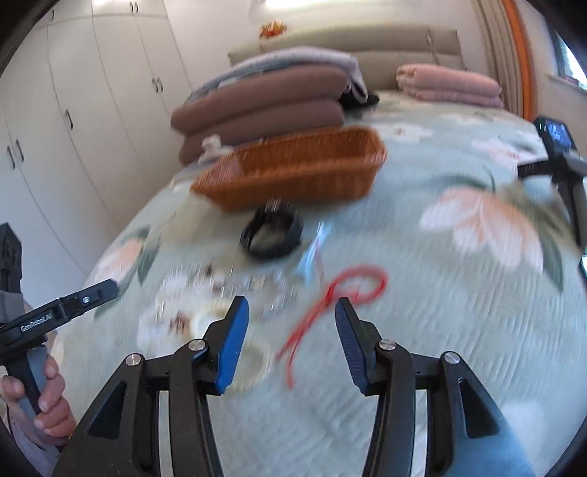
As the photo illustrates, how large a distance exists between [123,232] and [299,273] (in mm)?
528

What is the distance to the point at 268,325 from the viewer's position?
0.613ft

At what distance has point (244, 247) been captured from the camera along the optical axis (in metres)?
0.24

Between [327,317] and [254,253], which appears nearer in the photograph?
[327,317]

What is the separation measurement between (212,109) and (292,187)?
583 millimetres

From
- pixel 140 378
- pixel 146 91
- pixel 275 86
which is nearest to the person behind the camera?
pixel 140 378

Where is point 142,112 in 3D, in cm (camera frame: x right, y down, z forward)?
(-106.8, -93.6, 113.7)

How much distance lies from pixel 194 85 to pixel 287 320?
232.5 cm

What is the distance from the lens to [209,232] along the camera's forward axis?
33.2 cm

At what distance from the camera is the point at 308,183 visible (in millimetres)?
271

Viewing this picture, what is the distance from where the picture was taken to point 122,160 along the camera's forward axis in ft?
3.39

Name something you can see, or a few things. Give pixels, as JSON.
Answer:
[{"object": "cream ring", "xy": [209, 319]}, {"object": "brown wicker basket", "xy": [294, 165]}, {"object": "black band", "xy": [272, 235]}, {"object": "red cord", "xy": [338, 294]}]

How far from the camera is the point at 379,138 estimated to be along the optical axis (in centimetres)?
29.0

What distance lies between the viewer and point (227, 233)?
313 millimetres

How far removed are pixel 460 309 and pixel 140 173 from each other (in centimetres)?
163.2

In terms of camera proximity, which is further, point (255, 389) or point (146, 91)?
point (146, 91)

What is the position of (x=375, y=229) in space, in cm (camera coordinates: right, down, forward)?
(9.4, -1.7, 24.3)

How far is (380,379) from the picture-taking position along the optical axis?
0.06 meters
